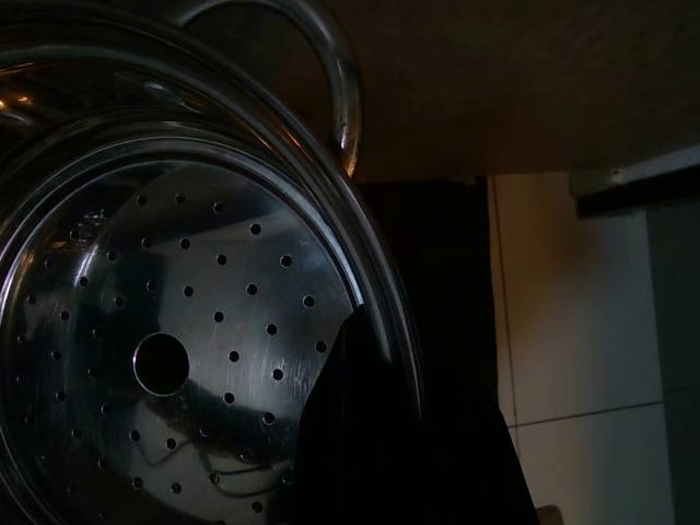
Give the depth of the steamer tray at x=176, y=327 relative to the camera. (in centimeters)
Depth: 16.4 centimeters.
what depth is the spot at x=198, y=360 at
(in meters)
I'd say 0.160 meters.
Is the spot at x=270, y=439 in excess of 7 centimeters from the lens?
Yes.
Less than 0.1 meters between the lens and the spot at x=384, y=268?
Yes.
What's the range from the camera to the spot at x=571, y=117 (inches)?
The spot at x=571, y=117 sits about 13.8 inches away.
